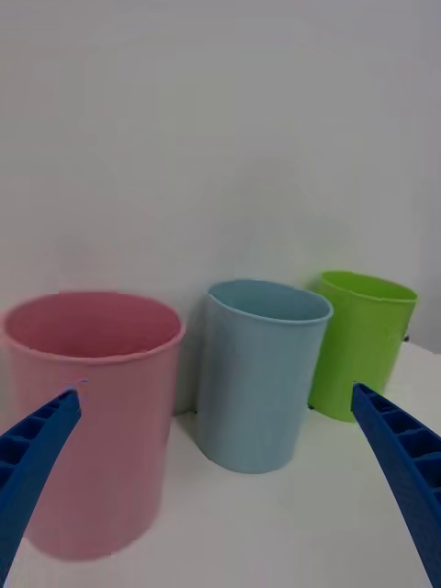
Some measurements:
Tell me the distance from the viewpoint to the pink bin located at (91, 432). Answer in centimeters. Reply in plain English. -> The estimated depth of the pink bin located at (91, 432) from the camera is 29.8 cm.
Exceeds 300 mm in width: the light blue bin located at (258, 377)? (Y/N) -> N
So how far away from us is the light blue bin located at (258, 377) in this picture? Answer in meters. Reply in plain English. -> Along the camera's viewing axis, the light blue bin located at (258, 377) is 0.429 m out.
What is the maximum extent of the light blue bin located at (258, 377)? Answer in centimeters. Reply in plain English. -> Taking its longest dimension, the light blue bin located at (258, 377) measures about 26.9 cm.
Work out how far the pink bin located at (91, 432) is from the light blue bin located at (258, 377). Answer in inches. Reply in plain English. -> distance from the pink bin located at (91, 432) to the light blue bin located at (258, 377) is roughly 8.0 in
